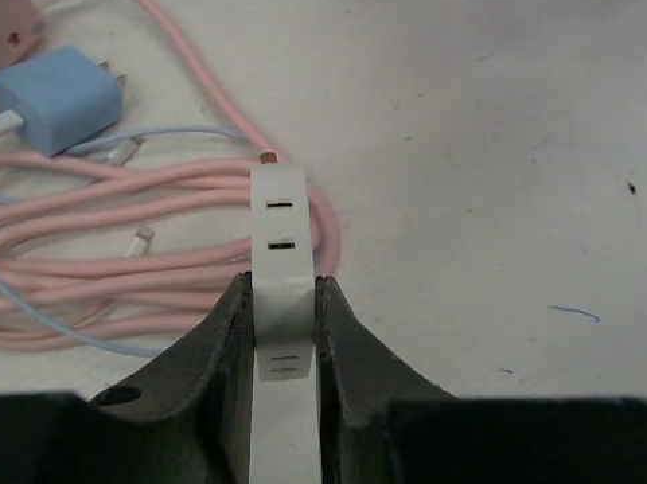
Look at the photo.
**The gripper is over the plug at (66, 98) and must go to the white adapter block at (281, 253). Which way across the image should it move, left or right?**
right

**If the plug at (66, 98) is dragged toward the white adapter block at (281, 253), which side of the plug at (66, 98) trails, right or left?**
left

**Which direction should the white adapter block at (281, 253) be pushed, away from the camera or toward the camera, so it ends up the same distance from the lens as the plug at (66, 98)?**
away from the camera

